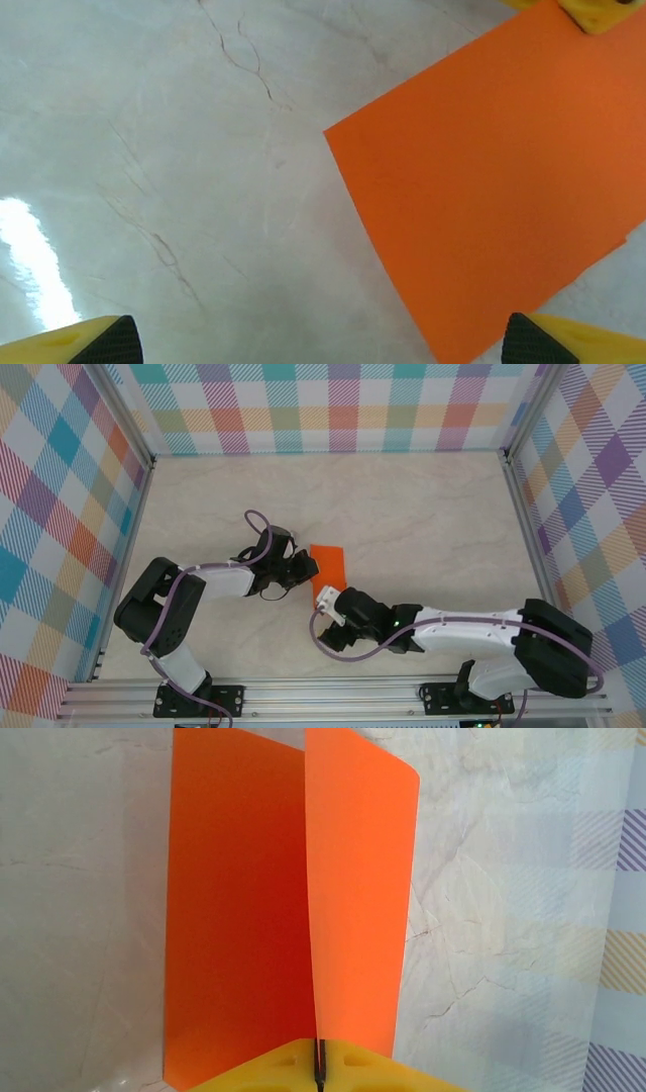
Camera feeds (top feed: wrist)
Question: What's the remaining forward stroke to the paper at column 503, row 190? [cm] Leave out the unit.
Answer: 6

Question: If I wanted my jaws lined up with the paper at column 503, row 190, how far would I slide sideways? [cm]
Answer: right by 6

